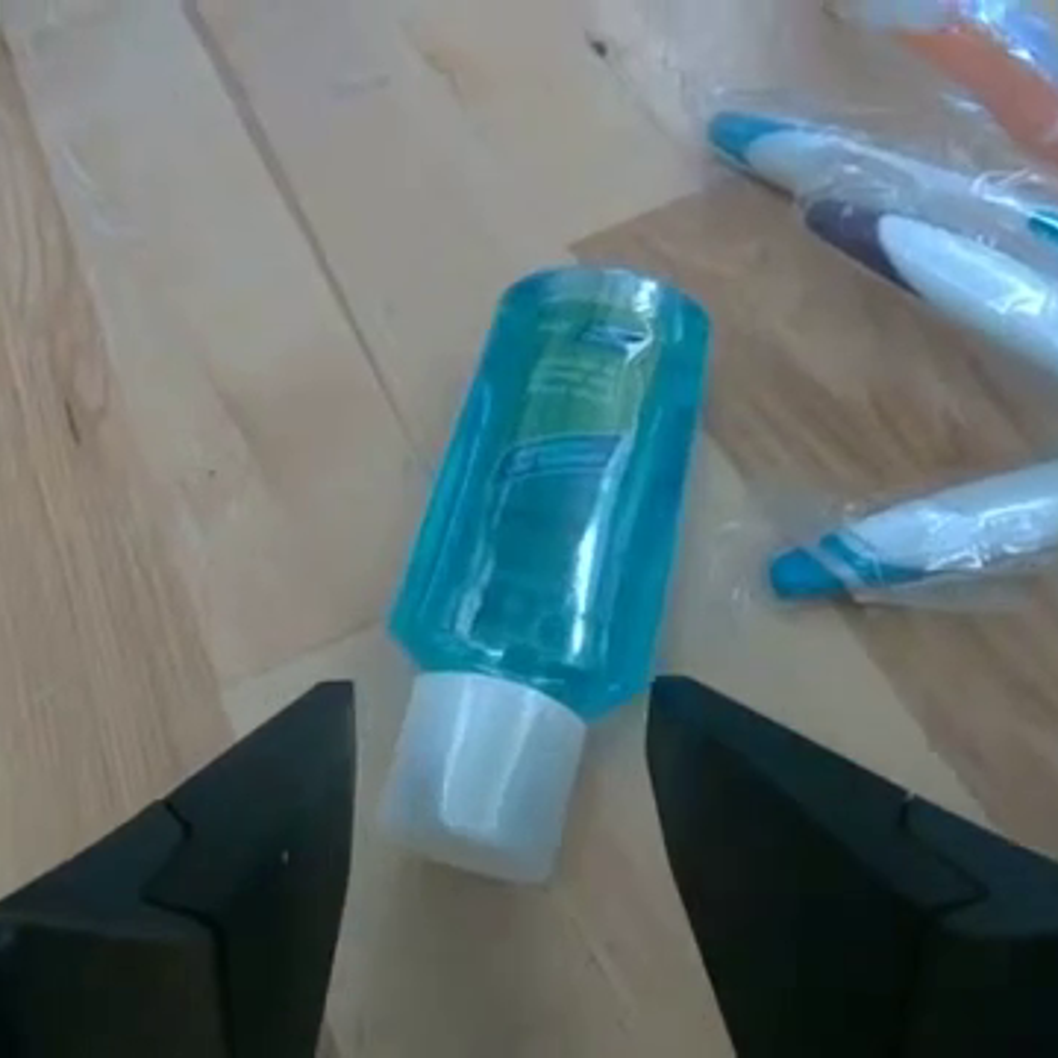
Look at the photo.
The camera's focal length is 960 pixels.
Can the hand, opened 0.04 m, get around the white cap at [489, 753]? yes
